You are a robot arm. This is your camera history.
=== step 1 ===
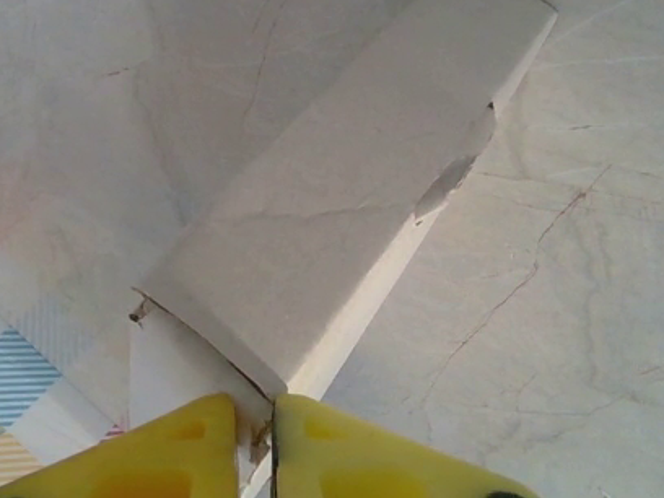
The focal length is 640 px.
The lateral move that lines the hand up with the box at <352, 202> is 16mm right.
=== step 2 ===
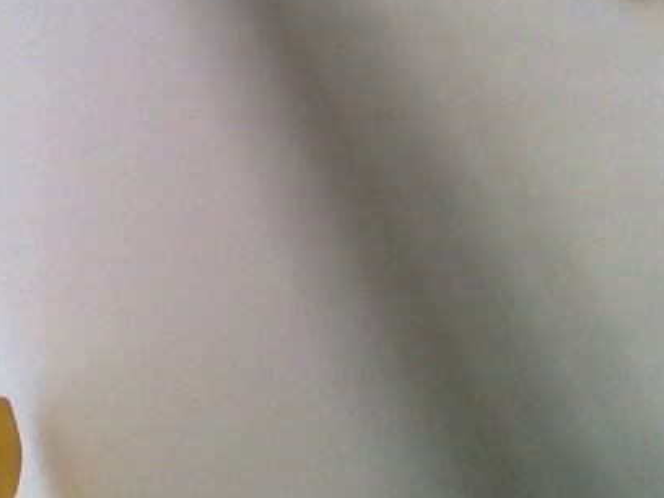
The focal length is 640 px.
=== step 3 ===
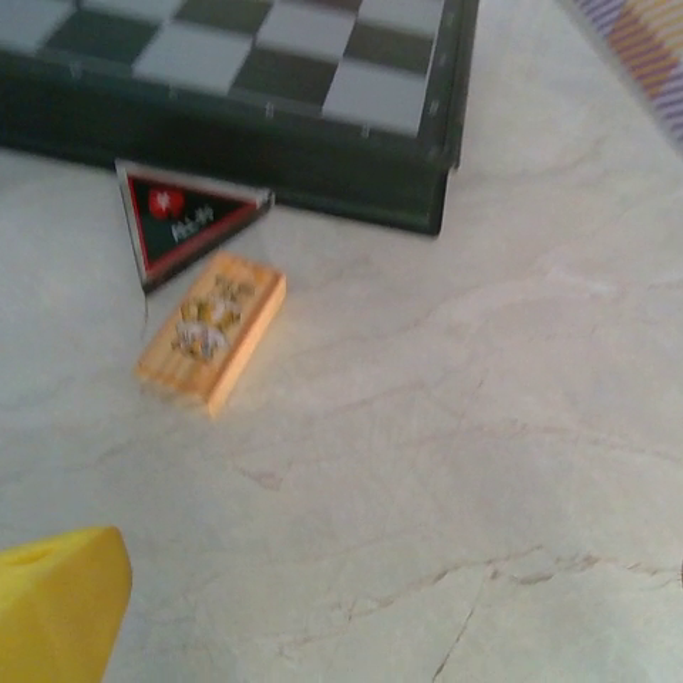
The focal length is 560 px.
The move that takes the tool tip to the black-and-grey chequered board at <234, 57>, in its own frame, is 74mm left, 77mm up and 204mm forward.
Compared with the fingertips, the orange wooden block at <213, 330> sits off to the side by 67mm left.
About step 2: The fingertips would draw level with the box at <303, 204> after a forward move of 60mm.
